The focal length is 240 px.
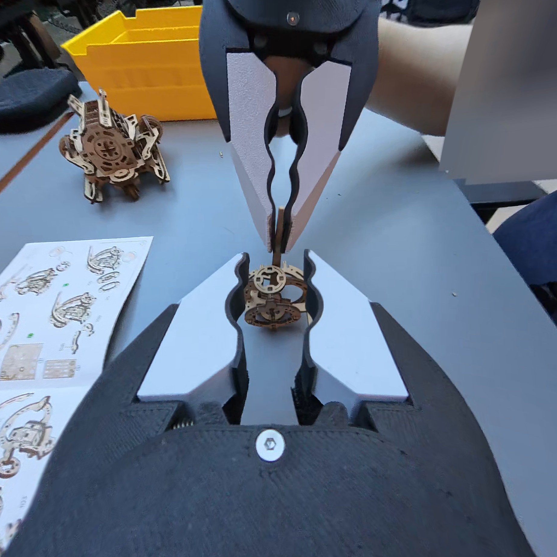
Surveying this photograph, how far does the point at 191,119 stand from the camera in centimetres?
40.9

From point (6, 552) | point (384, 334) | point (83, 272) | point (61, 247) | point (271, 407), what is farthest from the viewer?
point (61, 247)

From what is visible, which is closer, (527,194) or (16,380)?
(16,380)

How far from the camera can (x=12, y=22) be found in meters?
1.807

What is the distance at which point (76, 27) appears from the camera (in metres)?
2.768

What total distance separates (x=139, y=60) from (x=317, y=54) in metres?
0.352

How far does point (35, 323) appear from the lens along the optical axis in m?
0.201

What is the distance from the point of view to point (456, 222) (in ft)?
0.841

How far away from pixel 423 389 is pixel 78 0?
13.288 ft

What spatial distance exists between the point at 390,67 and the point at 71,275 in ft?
1.199

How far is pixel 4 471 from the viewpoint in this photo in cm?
14.9

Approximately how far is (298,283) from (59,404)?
0.608 ft

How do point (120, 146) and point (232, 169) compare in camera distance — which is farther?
point (232, 169)

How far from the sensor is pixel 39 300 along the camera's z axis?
0.708ft

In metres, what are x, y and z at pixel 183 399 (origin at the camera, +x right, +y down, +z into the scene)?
(-0.025, 0.031, 0.063)

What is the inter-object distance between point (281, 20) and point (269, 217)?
0.092 m

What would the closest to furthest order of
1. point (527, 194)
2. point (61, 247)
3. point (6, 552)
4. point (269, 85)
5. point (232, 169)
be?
point (6, 552)
point (269, 85)
point (61, 247)
point (232, 169)
point (527, 194)

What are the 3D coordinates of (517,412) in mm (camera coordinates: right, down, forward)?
(157, 88, 161)

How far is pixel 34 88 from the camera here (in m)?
0.412

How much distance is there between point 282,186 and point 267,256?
0.113 m

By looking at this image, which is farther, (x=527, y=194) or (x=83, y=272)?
(x=527, y=194)

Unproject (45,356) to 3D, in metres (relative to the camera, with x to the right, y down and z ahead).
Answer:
(-0.179, 0.059, 0.187)

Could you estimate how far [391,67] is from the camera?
0.229 m
